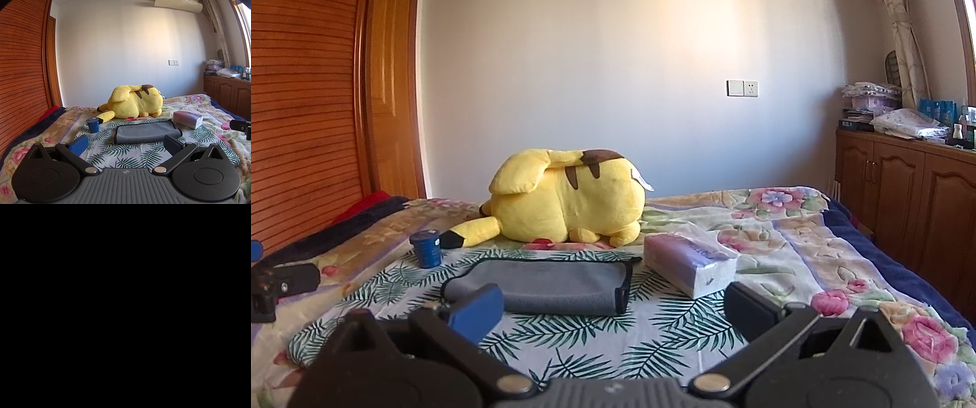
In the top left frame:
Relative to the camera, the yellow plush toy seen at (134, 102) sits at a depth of 77.5 centimeters.
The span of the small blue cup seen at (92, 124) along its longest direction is 8.1 centimeters.
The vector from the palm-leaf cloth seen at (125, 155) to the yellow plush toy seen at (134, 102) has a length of 43.5 centimeters.
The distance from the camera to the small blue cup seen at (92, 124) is 56.5 centimeters.
